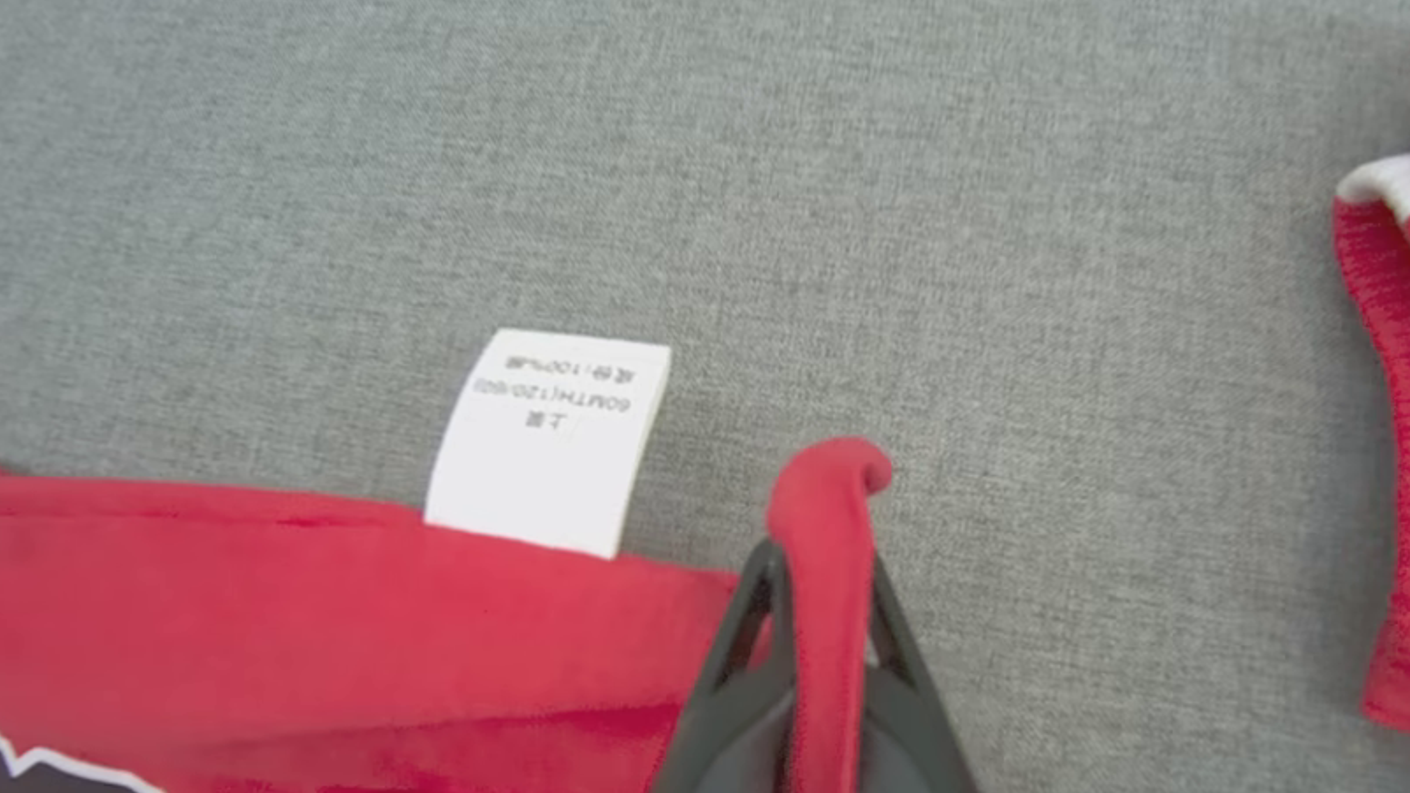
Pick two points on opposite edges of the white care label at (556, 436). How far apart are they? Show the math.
Real size ~ 2.6 cm
Endpoints: (454, 409), (640, 459)
Apparent size = sqrt((640 - 454)**2 + (459 - 409)**2) = 193 px
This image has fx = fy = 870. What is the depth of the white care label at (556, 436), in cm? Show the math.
Distance from the camera = focal length * real size / apparent size = 870 * 2.6 / 193 = 11.7 cm
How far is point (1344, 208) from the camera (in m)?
0.15
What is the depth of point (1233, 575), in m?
0.15
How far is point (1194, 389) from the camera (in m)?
0.16
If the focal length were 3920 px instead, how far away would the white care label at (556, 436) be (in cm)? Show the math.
Distance from the camera = focal length * real size / apparent size = 3920 * 2.6 / 193 = 52.8 cm
